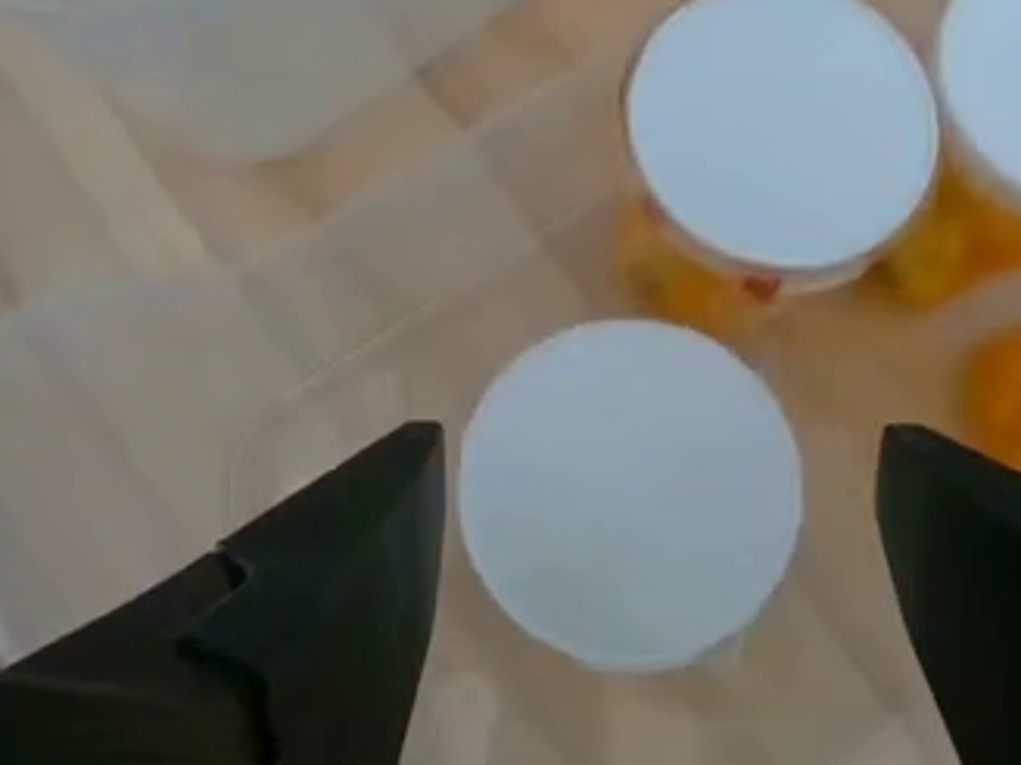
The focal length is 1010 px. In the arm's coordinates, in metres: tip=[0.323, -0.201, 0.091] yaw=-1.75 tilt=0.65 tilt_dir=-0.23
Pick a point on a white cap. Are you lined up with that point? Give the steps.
White cap: at (630, 455)
Going straight down, the gripper lands at: (656, 481)
Gap right in the image ≈ -0.003 m
Gap up in the image ≈ 0.004 m
Image right, in the arm's axes = (cos(yaw), sin(yaw)) = (cos(-1.75), sin(-1.75)) = (-0.178, -0.984)
Image up, in the arm's axes = (-sin(yaw), cos(yaw)) = (0.984, -0.178)
Move = gap right × image right + gap up × image up = -0.003 × (-0.178, -0.984) + 0.004 × (0.984, -0.178) = (0.004, 0.002) m
Target = tip + move = (0.323, -0.201) + (0.004, 0.002) = (0.327, -0.199) m
Length of the move = √(0.004² + 0.002²) = 0.004 m
Lined up (within 0.02 m)? 0.004 < 0.02, so yes
